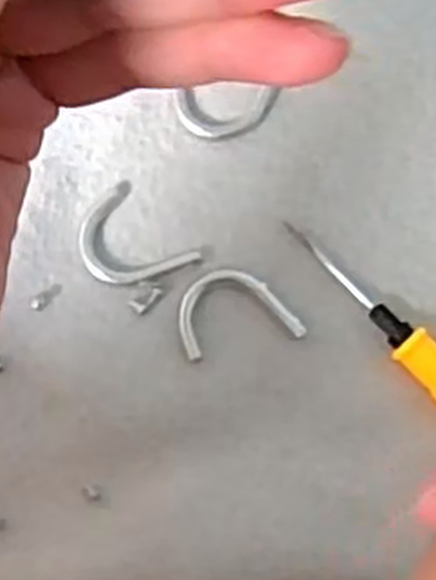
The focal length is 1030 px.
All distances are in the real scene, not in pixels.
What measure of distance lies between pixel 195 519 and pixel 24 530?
0.061m

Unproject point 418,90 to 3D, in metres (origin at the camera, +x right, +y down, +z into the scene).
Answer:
(0.075, -0.075, 0.393)

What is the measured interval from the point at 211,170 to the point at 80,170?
51 millimetres

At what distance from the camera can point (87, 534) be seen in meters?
0.363

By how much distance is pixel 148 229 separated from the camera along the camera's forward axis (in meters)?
0.388

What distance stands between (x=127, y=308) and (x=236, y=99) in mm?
90

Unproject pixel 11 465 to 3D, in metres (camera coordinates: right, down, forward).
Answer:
(-0.075, 0.064, 0.371)

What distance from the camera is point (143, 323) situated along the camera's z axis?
0.381 meters

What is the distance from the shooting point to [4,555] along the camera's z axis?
363 millimetres

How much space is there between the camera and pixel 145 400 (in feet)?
1.229

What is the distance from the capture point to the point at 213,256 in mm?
385

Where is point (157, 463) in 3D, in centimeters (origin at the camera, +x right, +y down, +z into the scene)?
(-2.2, 6.2, 36.9)

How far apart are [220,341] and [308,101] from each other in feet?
0.314

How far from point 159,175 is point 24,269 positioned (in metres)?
0.063

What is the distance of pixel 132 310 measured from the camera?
38.1 cm

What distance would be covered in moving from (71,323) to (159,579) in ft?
0.314

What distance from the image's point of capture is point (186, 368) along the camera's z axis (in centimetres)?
37.8

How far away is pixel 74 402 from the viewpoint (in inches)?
14.72
